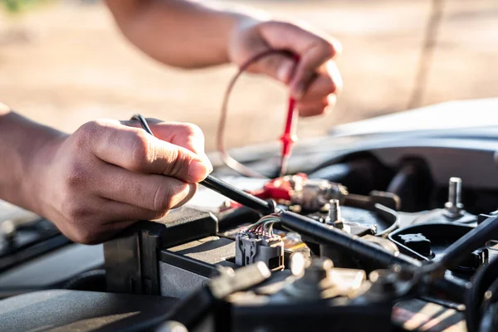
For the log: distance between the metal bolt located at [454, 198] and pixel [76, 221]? 29.6 cm
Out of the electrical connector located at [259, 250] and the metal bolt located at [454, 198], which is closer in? The electrical connector
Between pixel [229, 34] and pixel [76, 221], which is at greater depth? Pixel [229, 34]
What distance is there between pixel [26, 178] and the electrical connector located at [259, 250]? 21.6 cm
